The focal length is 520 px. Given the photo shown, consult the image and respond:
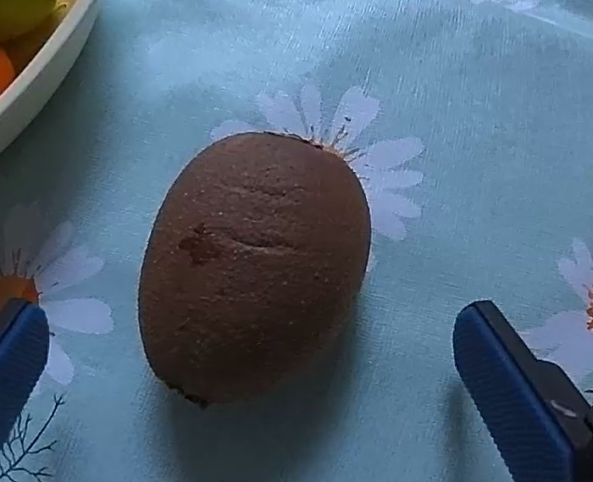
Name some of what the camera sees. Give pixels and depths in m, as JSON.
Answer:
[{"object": "fuzzy brown oval kiwi", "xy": [252, 267], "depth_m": 0.102}]

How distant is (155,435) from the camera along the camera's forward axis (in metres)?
0.123

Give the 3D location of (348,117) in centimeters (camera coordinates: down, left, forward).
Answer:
(-3.7, -1.6, 15.5)

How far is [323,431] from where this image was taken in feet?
0.406

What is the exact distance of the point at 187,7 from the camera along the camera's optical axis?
0.566ft

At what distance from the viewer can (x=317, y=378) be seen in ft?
0.421

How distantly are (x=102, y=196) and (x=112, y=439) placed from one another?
0.071 metres

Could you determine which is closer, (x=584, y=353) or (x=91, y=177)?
(x=584, y=353)

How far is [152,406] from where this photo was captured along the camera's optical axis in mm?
126

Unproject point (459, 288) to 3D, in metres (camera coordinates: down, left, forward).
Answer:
(0.014, -0.044, 0.136)

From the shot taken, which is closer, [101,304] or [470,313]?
[470,313]

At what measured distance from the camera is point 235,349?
4.01 inches

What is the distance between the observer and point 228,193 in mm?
108

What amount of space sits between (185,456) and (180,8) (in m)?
0.149

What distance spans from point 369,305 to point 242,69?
85 mm

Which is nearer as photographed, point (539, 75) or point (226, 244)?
point (226, 244)

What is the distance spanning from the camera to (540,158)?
0.148 metres

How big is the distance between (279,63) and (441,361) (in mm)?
104
